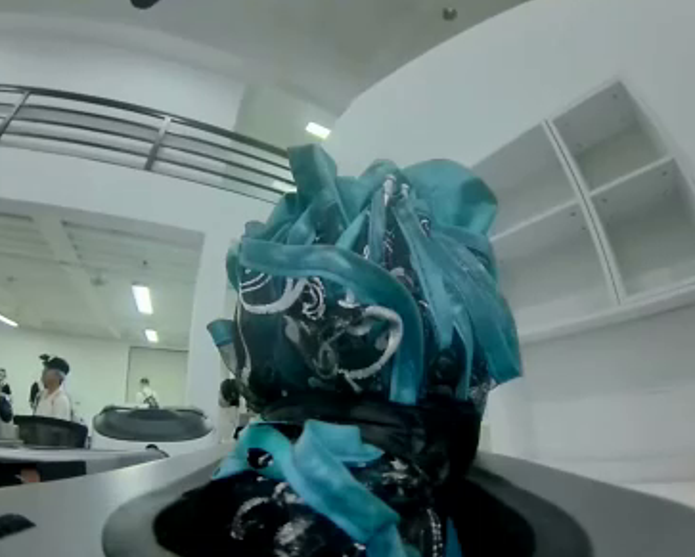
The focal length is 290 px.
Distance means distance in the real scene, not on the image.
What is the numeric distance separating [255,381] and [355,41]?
139.50 inches

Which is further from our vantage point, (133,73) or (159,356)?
(159,356)

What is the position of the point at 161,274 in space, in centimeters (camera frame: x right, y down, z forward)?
(-218.7, -7.7, 307.3)

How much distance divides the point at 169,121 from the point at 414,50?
2584 mm

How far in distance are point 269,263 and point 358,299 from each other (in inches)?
1.25

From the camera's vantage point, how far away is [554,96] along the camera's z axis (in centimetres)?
101.0

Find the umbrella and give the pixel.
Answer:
[357, 439]

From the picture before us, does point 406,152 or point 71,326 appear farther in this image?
point 71,326

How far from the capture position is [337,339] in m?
0.087

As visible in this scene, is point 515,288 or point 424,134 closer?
point 515,288

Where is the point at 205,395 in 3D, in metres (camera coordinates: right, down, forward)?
(-1.000, 0.813, 1.814)

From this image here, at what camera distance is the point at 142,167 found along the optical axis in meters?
2.144

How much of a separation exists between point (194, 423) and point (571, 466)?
1.495 metres

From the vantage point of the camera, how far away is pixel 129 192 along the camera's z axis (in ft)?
6.350

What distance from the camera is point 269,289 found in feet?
0.299

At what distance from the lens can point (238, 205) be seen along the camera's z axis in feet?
7.821

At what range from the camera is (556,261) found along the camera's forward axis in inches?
38.47

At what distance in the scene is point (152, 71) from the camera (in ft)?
7.833
